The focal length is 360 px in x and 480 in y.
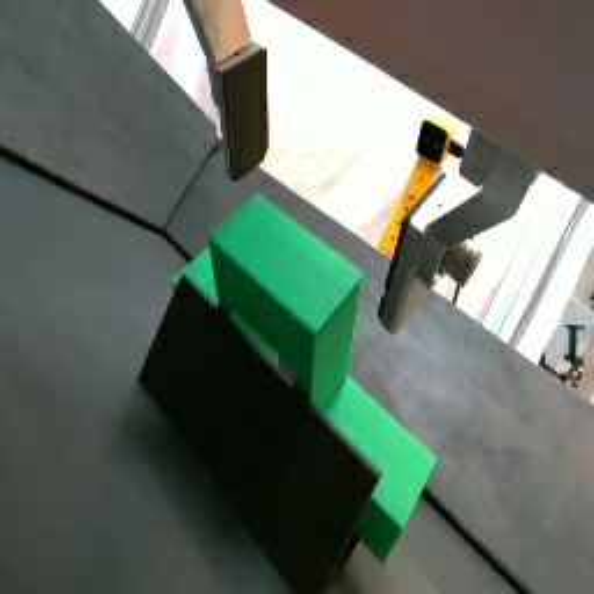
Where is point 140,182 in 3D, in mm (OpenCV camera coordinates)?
(-200, -118, 483)

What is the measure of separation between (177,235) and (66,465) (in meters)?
0.420

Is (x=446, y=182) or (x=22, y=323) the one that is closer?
(x=446, y=182)

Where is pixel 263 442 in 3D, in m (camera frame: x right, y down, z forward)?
(-0.011, 0.046, 0.155)

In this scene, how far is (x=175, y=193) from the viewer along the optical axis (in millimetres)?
543

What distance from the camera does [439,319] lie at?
1.457 ft

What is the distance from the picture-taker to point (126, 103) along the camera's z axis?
1.559 ft

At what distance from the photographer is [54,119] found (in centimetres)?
38.2

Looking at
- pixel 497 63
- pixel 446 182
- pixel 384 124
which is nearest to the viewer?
pixel 497 63

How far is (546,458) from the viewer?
0.352m

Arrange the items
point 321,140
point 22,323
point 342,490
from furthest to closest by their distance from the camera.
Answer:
1. point 321,140
2. point 22,323
3. point 342,490

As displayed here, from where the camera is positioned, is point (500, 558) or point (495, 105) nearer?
point (495, 105)

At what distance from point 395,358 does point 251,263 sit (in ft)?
0.993

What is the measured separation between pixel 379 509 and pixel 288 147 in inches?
25.59

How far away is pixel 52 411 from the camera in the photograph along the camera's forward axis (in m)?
0.135

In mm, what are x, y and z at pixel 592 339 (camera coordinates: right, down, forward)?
(1802, 181, 2143)

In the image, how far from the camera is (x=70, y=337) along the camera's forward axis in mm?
180

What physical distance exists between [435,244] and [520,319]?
46.6cm

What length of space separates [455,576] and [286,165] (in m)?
0.603

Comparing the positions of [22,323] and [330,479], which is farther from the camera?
[22,323]

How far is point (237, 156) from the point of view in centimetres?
15.2

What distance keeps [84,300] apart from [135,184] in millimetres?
288

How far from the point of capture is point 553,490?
335 millimetres
